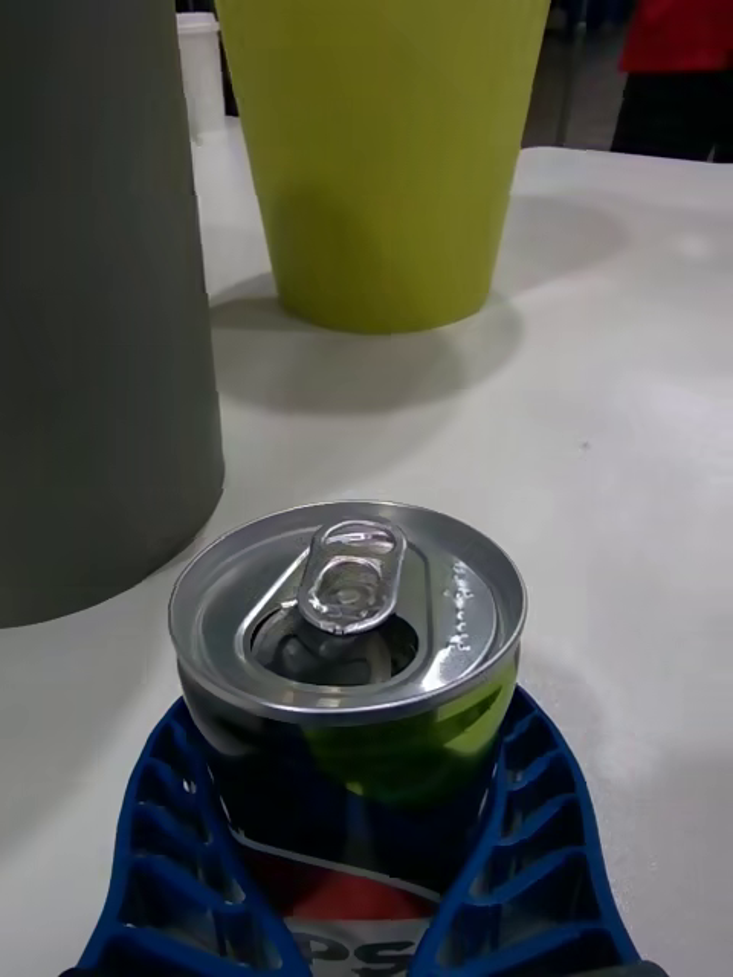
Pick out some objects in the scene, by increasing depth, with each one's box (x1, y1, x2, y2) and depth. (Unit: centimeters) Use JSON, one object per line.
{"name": "gray cylinder", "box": [0, 0, 223, 626], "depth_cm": 19.9}
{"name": "yellow-green cup", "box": [217, 0, 548, 333], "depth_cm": 30.6}

